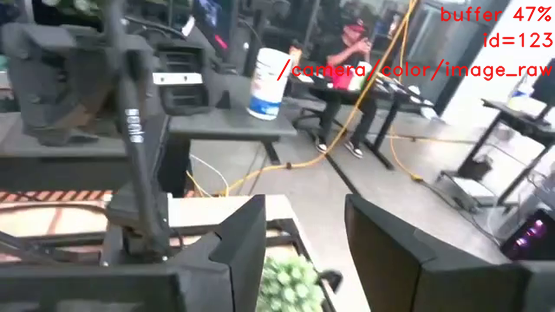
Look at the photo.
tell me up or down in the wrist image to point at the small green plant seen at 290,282 Down
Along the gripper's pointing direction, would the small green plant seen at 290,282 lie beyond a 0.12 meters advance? Yes
